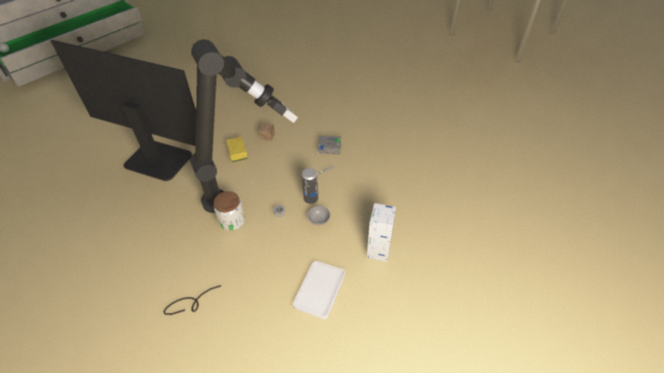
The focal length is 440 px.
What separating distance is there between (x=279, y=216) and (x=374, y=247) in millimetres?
358

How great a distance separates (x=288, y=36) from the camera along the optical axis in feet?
7.68

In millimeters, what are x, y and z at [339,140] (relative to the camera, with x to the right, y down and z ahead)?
(31, -180, 1736)

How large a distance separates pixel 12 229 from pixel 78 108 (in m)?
0.67

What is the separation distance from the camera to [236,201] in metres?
1.42

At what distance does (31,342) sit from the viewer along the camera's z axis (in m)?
1.23

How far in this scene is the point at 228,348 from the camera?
1209 mm

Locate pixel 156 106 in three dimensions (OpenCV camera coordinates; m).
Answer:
(-0.585, -0.266, 1.471)

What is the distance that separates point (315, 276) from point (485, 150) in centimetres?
86.4

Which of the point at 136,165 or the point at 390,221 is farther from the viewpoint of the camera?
the point at 136,165

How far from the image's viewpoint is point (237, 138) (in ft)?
5.71

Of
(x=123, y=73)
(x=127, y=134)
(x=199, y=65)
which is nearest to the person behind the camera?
(x=199, y=65)

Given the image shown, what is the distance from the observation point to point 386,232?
128.3cm

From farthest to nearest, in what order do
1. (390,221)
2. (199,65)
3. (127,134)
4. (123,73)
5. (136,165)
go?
(127,134) → (136,165) → (123,73) → (390,221) → (199,65)

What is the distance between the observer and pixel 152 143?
63.32 inches

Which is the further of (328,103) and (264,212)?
(328,103)

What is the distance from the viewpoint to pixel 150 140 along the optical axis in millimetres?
1598

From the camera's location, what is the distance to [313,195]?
1.52 m

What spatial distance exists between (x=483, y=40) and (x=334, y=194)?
1.32 meters

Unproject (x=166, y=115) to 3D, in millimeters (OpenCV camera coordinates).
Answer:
(-557, -241, 1483)

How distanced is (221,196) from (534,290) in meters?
1.01

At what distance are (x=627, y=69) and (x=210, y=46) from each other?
1977 millimetres

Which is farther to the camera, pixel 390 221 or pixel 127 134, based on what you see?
pixel 127 134
